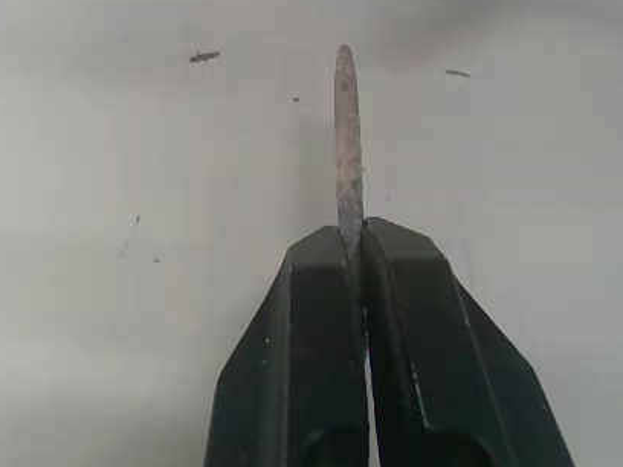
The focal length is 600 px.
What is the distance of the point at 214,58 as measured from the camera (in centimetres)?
15.6

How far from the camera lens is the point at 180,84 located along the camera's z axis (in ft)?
0.50

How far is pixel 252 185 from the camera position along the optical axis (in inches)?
5.40

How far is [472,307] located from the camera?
7.2cm

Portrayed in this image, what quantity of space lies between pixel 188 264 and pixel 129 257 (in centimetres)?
1.3

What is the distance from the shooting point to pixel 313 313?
0.07 meters

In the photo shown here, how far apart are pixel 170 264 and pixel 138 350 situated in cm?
1.9

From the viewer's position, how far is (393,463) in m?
0.07

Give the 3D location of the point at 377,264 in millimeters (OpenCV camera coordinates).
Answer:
(9, 4, 79)

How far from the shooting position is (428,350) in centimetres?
6.5

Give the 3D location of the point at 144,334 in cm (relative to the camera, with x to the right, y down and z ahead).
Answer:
(-3.3, 2.0, 12.0)

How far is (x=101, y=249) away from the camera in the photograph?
13.0 centimetres

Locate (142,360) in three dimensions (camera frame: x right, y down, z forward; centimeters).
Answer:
(-3.3, 2.4, 11.7)

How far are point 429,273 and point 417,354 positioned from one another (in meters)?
0.01

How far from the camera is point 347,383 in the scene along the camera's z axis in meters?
0.06
